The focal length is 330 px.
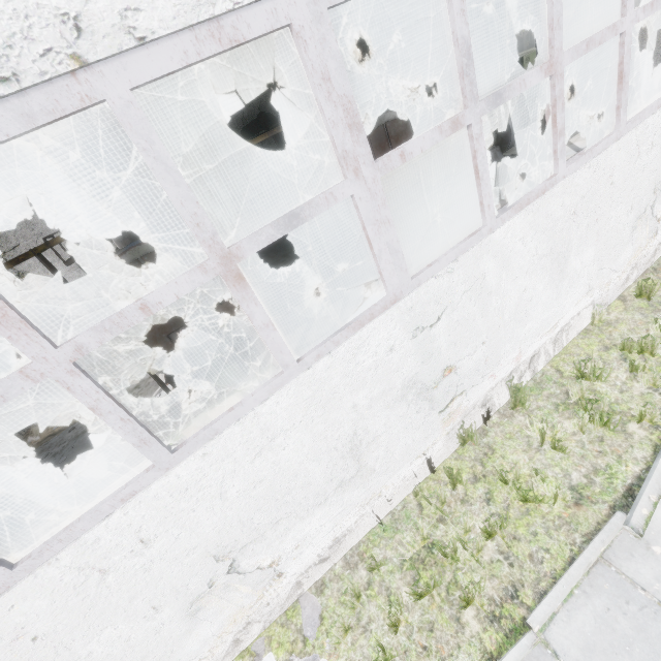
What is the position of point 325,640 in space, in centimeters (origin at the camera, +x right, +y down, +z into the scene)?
(-5, 345, 368)

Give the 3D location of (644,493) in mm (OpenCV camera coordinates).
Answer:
(3290, 1702, 3457)

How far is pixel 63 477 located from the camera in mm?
8133

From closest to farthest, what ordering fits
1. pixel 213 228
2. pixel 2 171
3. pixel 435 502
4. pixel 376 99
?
1. pixel 213 228
2. pixel 435 502
3. pixel 2 171
4. pixel 376 99

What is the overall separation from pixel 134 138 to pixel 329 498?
3.79 meters

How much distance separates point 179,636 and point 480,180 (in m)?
5.64

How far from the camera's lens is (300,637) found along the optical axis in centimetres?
379

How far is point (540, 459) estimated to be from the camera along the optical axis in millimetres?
4262

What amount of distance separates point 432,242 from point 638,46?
12215 millimetres

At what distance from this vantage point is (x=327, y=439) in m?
3.52

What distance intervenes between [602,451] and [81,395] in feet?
17.9

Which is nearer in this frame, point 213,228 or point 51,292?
point 213,228

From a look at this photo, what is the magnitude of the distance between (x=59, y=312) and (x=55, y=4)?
773 inches

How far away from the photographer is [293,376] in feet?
10.2

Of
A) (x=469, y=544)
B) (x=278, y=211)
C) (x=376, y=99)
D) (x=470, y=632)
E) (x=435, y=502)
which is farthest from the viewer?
(x=376, y=99)

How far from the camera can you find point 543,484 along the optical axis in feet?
13.2

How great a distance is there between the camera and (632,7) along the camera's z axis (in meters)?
3.78

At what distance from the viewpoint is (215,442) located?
9.45ft

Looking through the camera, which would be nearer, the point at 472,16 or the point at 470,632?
the point at 470,632

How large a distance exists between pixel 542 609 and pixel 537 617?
82 millimetres

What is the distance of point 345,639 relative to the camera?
3.62 m

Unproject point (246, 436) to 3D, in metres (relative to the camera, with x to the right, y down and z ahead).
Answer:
(-0.77, 0.97, 3.01)

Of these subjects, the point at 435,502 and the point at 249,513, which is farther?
the point at 435,502
